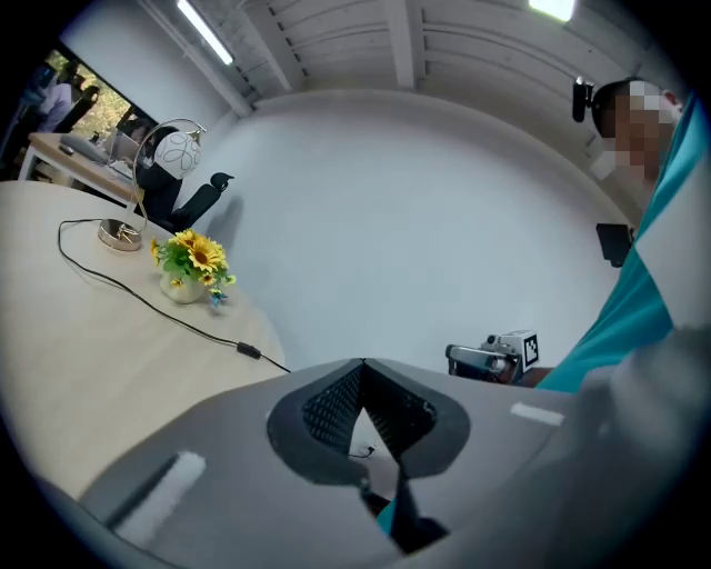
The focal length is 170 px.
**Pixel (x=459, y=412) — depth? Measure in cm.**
4.8cm.

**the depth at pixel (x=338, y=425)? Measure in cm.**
7.6cm.

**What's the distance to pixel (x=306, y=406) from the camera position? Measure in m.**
0.056m.

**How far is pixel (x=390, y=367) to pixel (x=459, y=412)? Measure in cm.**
4.8cm.

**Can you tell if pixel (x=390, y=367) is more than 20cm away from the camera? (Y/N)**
N.

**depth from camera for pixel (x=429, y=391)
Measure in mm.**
64mm.

